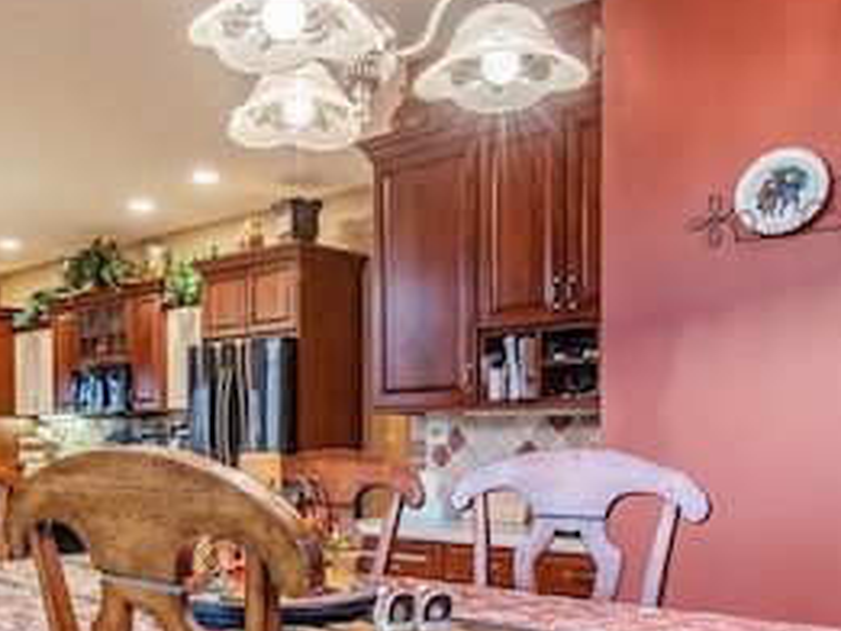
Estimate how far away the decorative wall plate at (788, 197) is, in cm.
250.6
